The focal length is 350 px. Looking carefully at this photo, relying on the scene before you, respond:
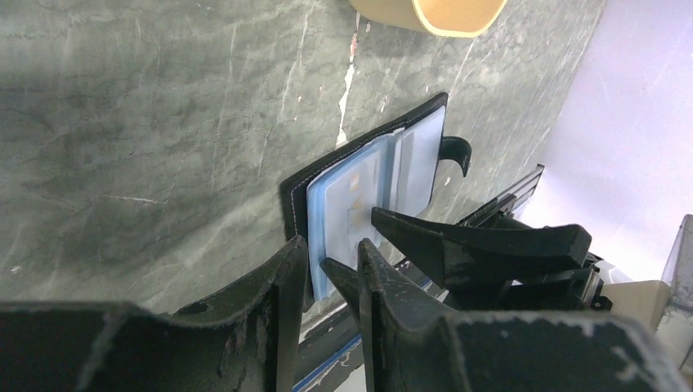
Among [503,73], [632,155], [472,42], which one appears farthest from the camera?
[632,155]

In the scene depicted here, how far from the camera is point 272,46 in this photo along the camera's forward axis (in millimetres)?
139

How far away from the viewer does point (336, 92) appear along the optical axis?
17.7 cm

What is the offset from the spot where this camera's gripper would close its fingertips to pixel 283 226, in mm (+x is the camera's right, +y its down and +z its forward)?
(-27, -2, 41)

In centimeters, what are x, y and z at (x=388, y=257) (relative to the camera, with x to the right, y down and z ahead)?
(3.8, 5.3, 31.7)

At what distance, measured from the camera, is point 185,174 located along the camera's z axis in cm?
13.4

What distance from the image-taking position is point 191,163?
0.13 metres

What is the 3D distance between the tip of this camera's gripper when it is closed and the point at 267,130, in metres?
0.06

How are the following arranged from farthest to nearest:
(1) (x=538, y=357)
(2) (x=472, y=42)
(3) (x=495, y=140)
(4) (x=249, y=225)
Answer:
(3) (x=495, y=140) → (2) (x=472, y=42) → (4) (x=249, y=225) → (1) (x=538, y=357)

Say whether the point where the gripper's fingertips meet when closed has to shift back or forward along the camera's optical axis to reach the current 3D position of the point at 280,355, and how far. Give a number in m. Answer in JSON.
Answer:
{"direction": "back", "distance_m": 0.059}

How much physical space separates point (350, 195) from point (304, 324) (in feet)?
0.35

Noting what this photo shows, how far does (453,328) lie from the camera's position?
3.3 cm

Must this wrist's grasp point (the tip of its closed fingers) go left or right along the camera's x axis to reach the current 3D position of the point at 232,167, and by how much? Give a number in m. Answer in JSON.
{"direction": "left", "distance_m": 0.042}

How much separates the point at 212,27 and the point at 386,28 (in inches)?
3.85

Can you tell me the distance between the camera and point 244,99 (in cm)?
14.0

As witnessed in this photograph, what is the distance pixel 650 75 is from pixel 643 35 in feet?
0.22

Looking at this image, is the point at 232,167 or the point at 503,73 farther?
the point at 503,73

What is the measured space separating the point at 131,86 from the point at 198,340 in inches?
3.75

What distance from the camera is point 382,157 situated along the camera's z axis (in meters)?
0.23

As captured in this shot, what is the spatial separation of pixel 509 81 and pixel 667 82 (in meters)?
0.42

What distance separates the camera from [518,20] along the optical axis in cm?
31.1

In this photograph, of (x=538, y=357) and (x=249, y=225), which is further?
(x=249, y=225)

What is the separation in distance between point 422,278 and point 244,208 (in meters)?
0.27

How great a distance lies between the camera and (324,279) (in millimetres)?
226

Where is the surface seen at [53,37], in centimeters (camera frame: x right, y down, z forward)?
(-7.5, -4.2, 9.0)

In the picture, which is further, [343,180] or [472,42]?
[472,42]

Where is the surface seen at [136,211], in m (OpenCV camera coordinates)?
(-0.075, 0.005, 0.126)
